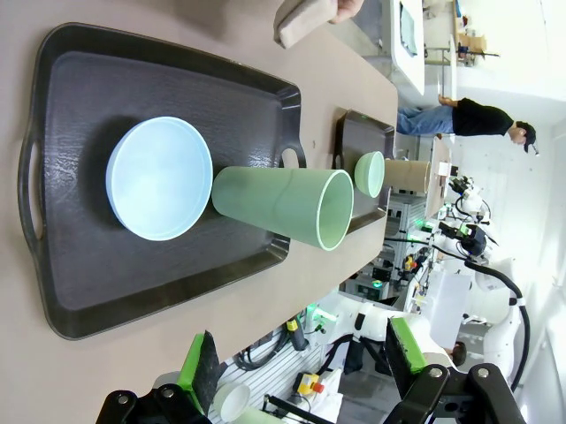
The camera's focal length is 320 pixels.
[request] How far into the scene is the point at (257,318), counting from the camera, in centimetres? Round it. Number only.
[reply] 57
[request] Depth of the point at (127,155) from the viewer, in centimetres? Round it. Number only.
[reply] 28
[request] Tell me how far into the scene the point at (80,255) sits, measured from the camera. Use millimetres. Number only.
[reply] 278
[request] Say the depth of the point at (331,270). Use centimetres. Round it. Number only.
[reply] 76
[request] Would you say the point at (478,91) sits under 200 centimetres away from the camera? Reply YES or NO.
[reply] NO
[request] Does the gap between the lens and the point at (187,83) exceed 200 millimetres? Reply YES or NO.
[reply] YES
